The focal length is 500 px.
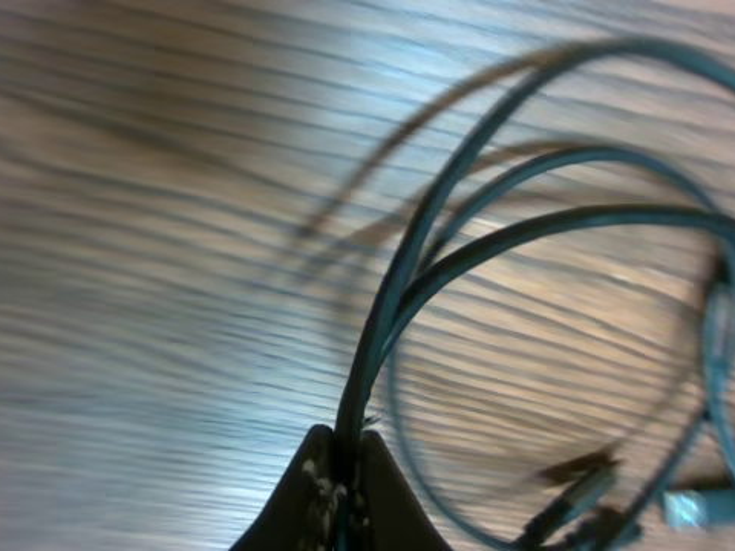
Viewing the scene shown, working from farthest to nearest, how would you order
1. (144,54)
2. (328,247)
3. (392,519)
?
(328,247) > (144,54) > (392,519)

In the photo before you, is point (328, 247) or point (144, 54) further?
point (328, 247)

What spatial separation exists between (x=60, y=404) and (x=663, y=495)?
205 mm

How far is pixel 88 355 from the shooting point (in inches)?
5.01

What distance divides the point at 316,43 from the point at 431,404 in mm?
105

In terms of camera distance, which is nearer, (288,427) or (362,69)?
(362,69)

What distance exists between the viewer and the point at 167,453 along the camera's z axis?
0.142 metres

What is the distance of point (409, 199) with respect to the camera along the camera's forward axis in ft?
0.417

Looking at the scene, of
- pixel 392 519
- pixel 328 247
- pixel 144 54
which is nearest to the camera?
pixel 392 519

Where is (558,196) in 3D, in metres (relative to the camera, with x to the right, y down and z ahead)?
(0.051, -0.021, 0.134)

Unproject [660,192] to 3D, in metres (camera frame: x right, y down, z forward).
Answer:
(0.081, -0.023, 0.139)

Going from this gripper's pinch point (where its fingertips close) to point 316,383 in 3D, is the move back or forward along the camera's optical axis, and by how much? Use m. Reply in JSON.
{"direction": "forward", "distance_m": 0.047}

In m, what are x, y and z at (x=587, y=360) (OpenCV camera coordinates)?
(0.068, 0.026, 0.156)

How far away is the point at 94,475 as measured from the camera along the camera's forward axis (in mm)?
141

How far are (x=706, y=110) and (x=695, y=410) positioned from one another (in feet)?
0.329

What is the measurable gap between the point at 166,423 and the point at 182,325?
0.031 metres

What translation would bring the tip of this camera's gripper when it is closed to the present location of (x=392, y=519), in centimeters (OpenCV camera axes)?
(0.7, -0.4, -3.5)

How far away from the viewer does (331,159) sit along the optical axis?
0.394 ft

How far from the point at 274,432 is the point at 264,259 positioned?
5.4 cm

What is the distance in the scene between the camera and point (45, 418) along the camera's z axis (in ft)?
0.432

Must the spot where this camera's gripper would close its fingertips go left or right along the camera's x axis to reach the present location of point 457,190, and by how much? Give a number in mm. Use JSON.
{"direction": "right", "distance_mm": 27}

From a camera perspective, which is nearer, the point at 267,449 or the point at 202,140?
the point at 202,140

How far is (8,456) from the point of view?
0.134m

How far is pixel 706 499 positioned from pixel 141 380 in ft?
0.661

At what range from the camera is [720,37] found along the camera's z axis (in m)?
0.126

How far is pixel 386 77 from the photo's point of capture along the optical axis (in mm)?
115

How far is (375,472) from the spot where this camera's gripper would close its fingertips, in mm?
24
